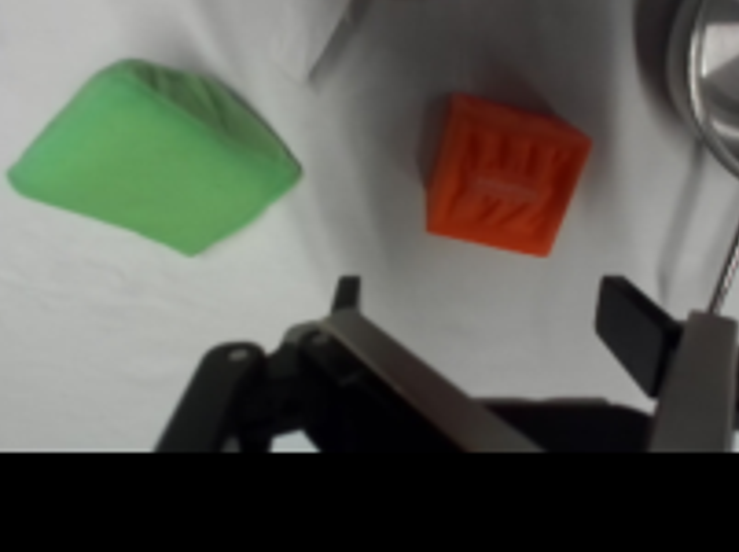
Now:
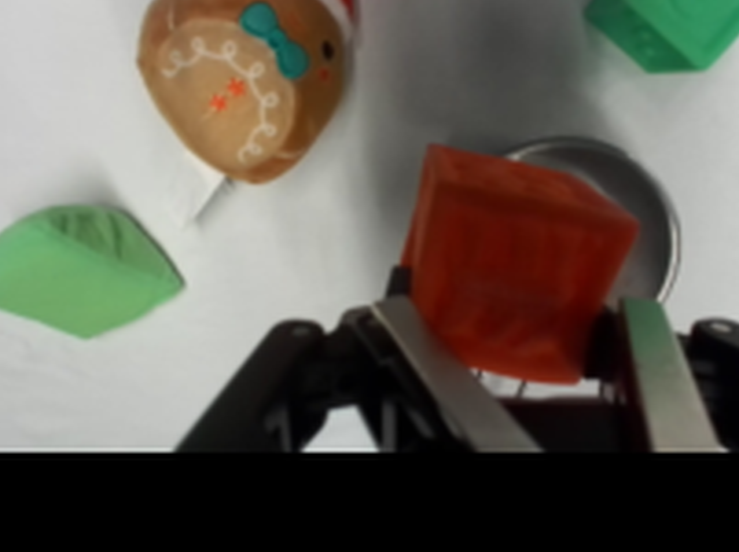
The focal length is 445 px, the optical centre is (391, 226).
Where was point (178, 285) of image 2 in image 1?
[295, 171]
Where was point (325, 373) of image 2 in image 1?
on the gripper
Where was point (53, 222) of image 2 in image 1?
[139, 74]
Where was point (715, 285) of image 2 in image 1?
out of view
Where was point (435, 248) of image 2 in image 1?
moved
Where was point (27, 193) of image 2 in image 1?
[89, 74]
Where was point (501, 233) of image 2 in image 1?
moved
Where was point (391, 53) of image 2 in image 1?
out of view
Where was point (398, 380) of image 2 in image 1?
on the gripper
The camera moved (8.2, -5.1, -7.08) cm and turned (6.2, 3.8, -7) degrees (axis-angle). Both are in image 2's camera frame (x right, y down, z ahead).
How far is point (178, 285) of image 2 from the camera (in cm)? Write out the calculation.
Same point in image 1: (295, 171)
Lens distortion: small
Without the rotation = (295, 171) rotated by (-6.2, -3.8, 7) degrees = (269, 206)
Disparity in x = 269 − 178 = 91 px
Pixels from centre = 269 − 391 = -122 px
Depth = (focal length × move right − pixels from centre × move ahead) / disparity = (445 × 8.2 − (-122) × (-7.08)) / 91 = (3649 − 863.76) / 91 = 2785.24 / 91 = 30.6 cm
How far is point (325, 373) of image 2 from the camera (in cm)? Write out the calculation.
Same point in image 1: it moves with the camera, so can't triangulate
Depth ≈ 10.3 cm
